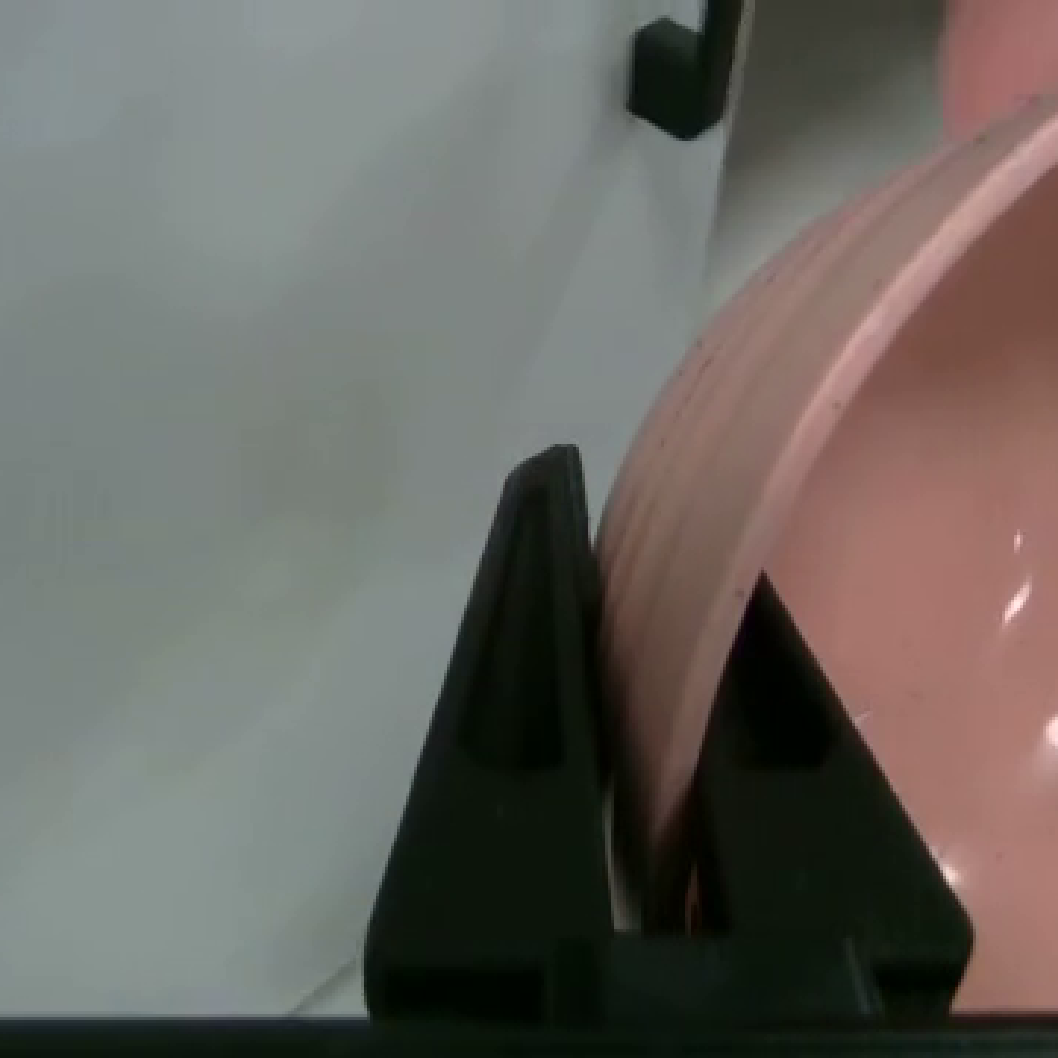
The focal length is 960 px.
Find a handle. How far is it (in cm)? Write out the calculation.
Pixel: (683, 60)
Endpoints: (633, 58), (729, 73)
Size in the image = √((729 - 633)² + (73 - 58)²) = 97 px
Real size ≈ 2.2 cm
Distance = focal length × real size / size in the image = 960 × 2.2 / 97 = 21.8 cm
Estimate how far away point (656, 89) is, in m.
0.223
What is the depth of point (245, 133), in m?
0.172
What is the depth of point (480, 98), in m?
0.203
